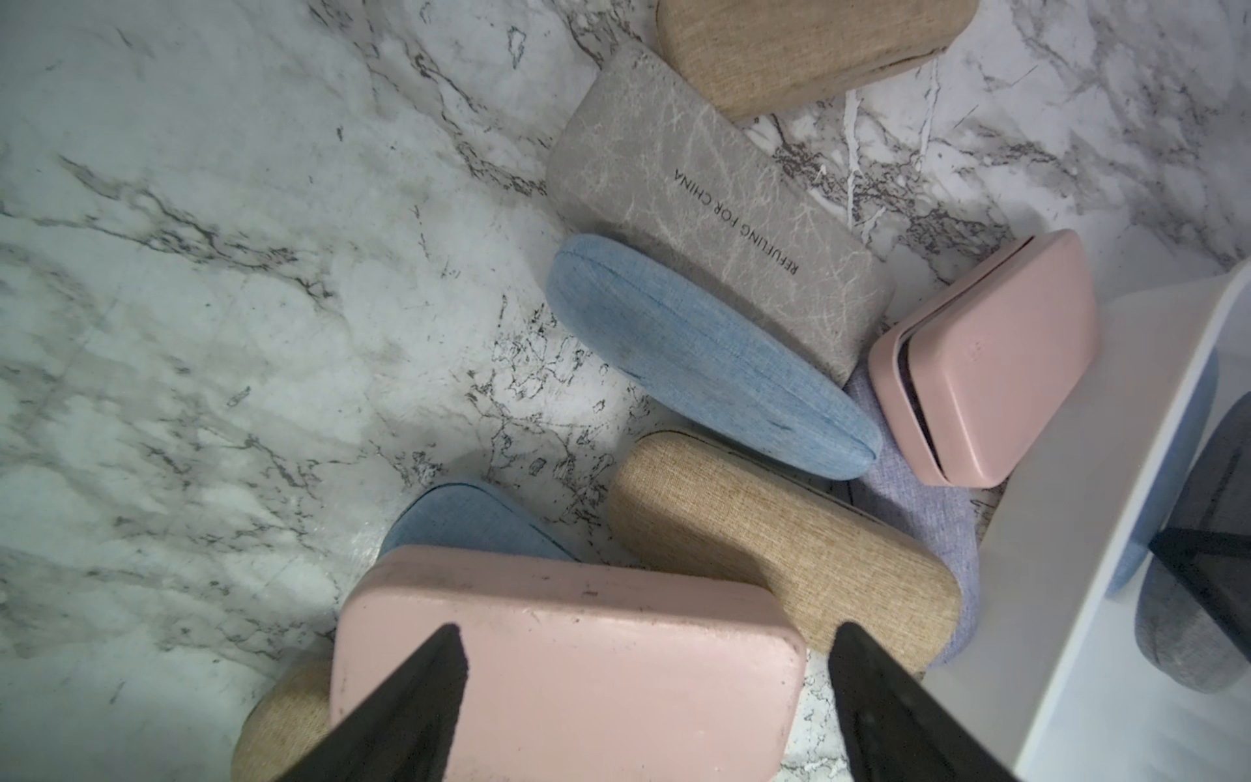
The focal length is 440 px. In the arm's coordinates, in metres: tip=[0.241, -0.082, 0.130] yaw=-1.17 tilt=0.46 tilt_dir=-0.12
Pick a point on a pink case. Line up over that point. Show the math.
Pink case: pixel (979, 365)
Going straight down, the gripper lands at: (577, 490)
Error right in the picture ≈ 0.155 m
Error up in the picture ≈ 0.056 m
Picture right, in the arm's axes = (cos(yaw), sin(yaw)) = (cos(-1.17), sin(-1.17)) = (0.390, -0.921)
Picture up, in the arm's axes = (-sin(yaw), cos(yaw)) = (0.921, 0.390)
Move = error right · picture right + error up · picture up = 0.155 · (0.390, -0.921) + 0.056 · (0.921, 0.390) = (0.112, -0.121) m
New position = tip + move = (0.241, -0.082) + (0.112, -0.121) = (0.353, -0.203) m
Distance to move = √(0.112² + (-0.121)²) = 0.165 m
Lined up already (within 0.02 m)? 0.165 ≥ 0.02, so no
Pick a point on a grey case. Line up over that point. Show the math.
Grey case: pixel (662, 180)
Going straight down, the gripper lands at: (577, 490)
Error right in the picture ≈ 0.033 m
Error up in the picture ≈ 0.127 m
Picture right, in the arm's axes = (cos(yaw), sin(yaw)) = (cos(-1.17), sin(-1.17)) = (0.390, -0.921)
Picture up, in the arm's axes = (-sin(yaw), cos(yaw)) = (0.921, 0.390)
Move = error right · picture right + error up · picture up = 0.033 · (0.390, -0.921) + 0.127 · (0.921, 0.390) = (0.130, 0.019) m
New position = tip + move = (0.241, -0.082) + (0.130, 0.019) = (0.371, -0.063) m
Distance to move = √(0.130² + 0.019²) = 0.131 m
Lined up already (within 0.02 m)? 0.131 ≥ 0.02, so no
